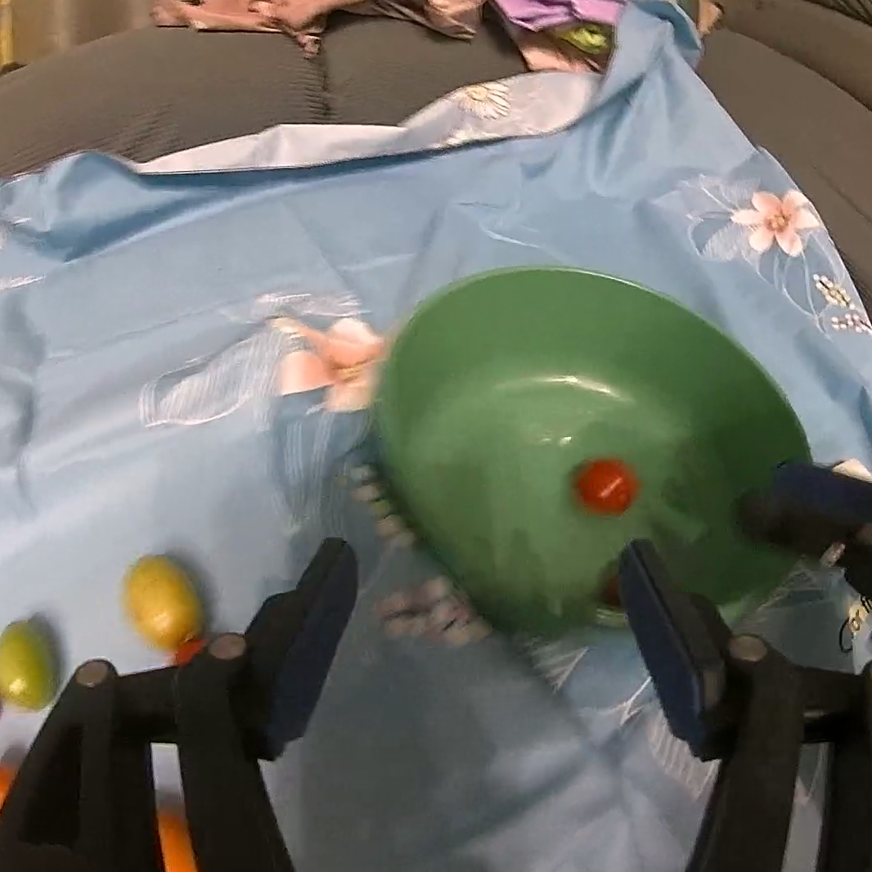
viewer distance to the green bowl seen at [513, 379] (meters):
0.298
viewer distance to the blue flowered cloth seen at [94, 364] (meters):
0.253
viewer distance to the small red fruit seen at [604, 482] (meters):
0.256
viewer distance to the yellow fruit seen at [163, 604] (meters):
0.162
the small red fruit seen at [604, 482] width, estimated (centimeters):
3.4
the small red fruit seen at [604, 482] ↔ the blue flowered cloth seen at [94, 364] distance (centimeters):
33.0
